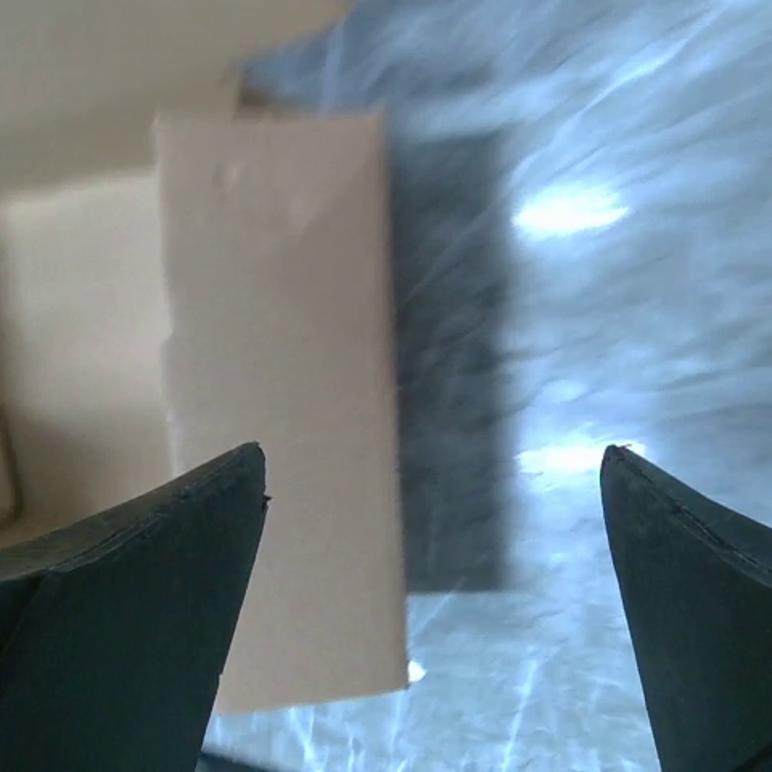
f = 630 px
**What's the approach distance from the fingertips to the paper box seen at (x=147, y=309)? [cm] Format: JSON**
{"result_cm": 13.7}

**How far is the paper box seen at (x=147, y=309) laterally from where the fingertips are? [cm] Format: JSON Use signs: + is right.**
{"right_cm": -14.3}

